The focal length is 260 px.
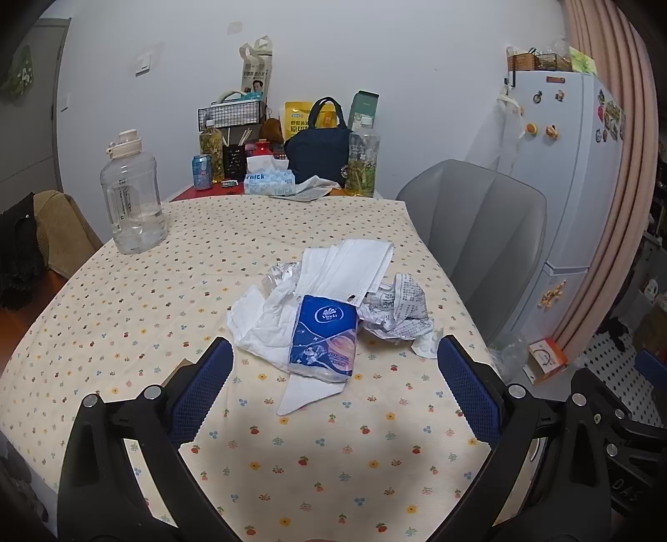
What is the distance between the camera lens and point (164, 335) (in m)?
0.24

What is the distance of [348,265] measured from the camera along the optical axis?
0.901 feet

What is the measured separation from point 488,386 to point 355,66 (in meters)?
1.17

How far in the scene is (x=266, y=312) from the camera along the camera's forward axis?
23.3cm

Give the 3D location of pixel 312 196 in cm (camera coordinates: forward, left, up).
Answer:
(67.2, 5.7, 18.8)

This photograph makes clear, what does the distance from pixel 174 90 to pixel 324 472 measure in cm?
133.7

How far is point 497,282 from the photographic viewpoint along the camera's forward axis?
534mm

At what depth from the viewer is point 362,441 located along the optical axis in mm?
168

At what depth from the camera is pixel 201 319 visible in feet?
0.88

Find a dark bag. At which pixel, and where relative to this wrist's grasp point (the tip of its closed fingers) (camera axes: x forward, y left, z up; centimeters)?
(319,146), offset (57.7, 4.1, 39.6)

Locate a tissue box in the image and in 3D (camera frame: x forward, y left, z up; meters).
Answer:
(269, 182), at (0.635, 0.166, 0.222)

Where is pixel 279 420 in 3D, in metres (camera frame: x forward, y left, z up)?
(0.181, 0.044, -0.126)

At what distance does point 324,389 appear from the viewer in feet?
0.65

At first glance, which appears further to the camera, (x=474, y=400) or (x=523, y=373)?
(x=523, y=373)

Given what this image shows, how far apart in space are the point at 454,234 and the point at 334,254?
536 mm

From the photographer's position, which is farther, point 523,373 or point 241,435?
point 523,373

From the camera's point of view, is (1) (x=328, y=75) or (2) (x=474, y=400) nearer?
(2) (x=474, y=400)

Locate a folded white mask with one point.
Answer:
[349, 267]

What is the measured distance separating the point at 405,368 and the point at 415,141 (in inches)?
42.54

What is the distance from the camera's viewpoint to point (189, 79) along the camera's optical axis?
76.4 cm

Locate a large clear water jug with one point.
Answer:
(132, 196)

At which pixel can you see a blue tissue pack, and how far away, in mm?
(325,337), 207 mm
